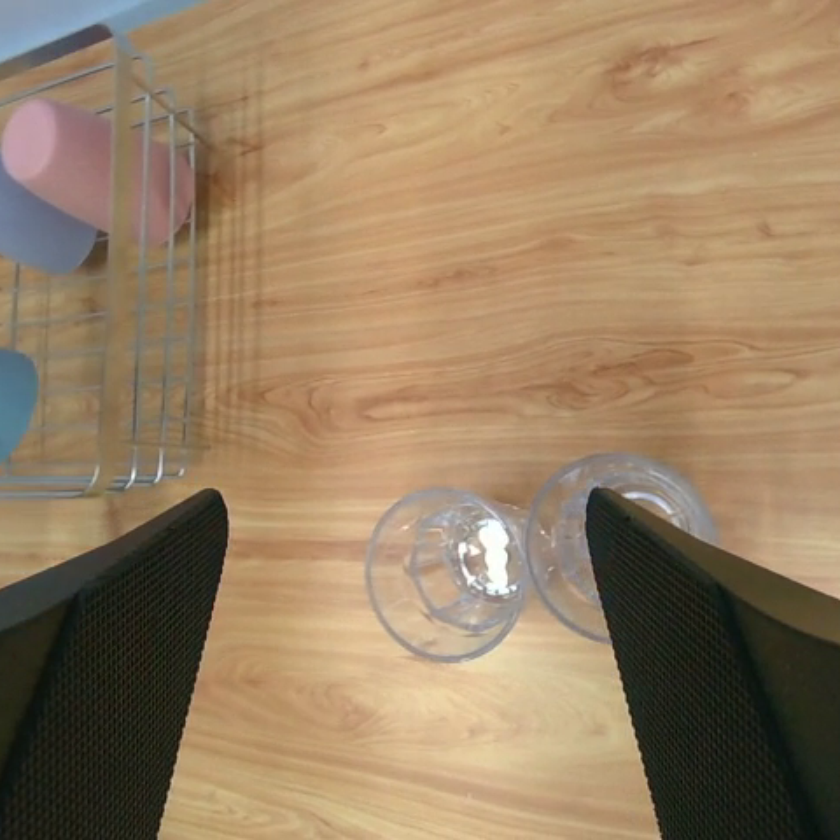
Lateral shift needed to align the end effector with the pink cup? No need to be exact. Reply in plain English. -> Close to 215 mm to the left.
